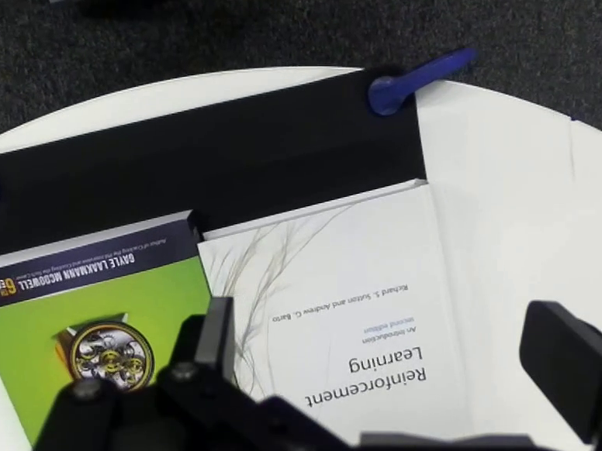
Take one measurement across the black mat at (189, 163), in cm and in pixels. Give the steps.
Real size: about 9.5 cm
Opposite edges: (178, 112), (205, 229)
Size in the image = sqrt((205 - 178)^2 + (229 - 112)^2) = 120 px
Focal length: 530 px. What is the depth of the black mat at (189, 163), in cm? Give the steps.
Depth = focal length * real size / size in the image = 530 * 9.5 / 120 = 42.0 cm
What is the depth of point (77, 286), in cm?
39.6
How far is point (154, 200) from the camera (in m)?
0.430
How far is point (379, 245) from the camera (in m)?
0.407
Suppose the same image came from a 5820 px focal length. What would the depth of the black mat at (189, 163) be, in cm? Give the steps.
Depth = focal length * real size / size in the image = 5820 * 9.5 / 120 = 460.8 cm
